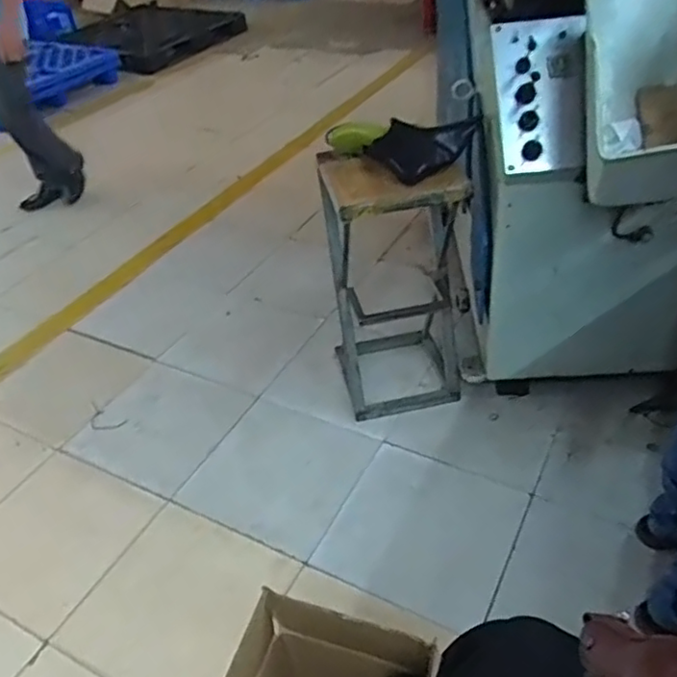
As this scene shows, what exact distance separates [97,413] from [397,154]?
1.150m

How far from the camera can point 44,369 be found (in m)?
2.072

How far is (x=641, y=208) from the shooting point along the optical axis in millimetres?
1286

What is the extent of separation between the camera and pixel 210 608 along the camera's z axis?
1.457 m

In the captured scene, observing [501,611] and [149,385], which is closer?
[501,611]

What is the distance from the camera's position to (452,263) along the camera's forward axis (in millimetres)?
2107

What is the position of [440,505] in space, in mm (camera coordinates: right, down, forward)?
(254, 414, 1619)

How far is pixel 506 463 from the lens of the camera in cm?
163.4

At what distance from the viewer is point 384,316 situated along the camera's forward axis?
1.731 metres

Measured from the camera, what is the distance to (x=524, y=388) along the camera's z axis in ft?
5.987

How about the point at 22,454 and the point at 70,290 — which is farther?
the point at 70,290

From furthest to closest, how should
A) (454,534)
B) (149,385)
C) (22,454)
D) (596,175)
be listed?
(149,385)
(22,454)
(454,534)
(596,175)

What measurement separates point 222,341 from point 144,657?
45.33 inches

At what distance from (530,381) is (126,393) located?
3.970ft

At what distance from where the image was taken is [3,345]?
225.7cm

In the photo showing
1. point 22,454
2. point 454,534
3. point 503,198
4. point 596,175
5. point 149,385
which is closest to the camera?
point 596,175

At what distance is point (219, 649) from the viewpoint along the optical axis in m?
1.431

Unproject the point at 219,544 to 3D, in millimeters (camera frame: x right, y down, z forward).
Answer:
(-272, 473, 1498)

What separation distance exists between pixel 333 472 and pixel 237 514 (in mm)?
302

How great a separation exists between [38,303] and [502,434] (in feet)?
5.651

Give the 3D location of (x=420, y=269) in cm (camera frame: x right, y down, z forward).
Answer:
(29.9, -25.0, 237.4)

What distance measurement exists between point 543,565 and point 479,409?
1.460 ft

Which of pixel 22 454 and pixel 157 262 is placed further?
pixel 157 262
